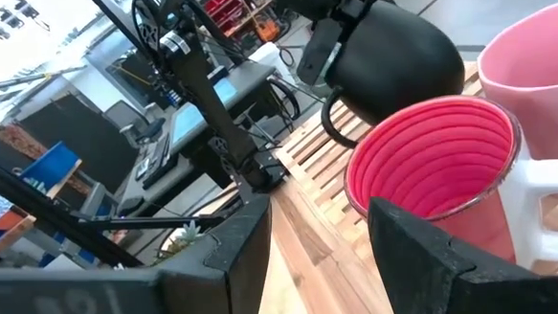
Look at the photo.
| nearest pick (the surface at (x=275, y=236), the surface at (x=101, y=85)) | The surface at (x=275, y=236) |
| more distant of the surface at (x=167, y=3) / the surface at (x=217, y=217) | The surface at (x=217, y=217) |
| the surface at (x=49, y=167) range from camera | 108.7 inches |
| shallower of the surface at (x=438, y=288) and the surface at (x=54, y=207) | The surface at (x=438, y=288) |
| direct distance the surface at (x=217, y=217)–the surface at (x=101, y=85) | 200.5 inches |
| Distance (the surface at (x=438, y=288), the surface at (x=49, y=167)) | 133.2 inches |
| line length the surface at (x=275, y=236) to the surface at (x=54, y=207) | 18.4 inches |
